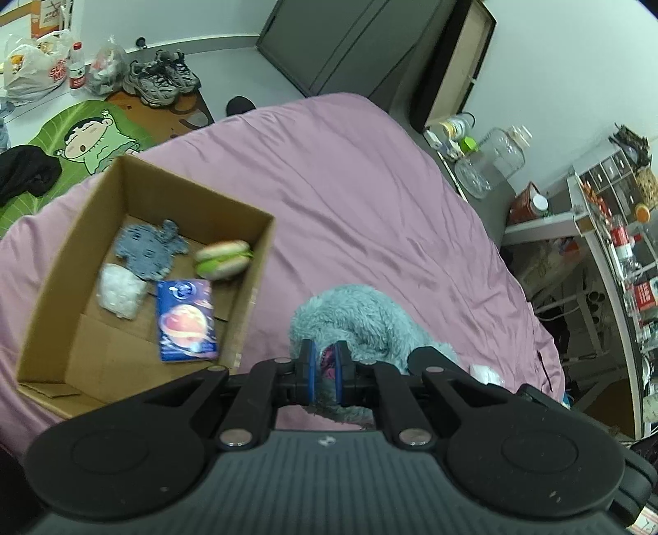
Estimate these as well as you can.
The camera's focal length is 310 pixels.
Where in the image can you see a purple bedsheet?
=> column 370, row 197
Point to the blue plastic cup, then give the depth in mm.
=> I can't answer that: there isn't a blue plastic cup in the photo.
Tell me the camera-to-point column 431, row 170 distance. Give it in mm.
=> 542 mm
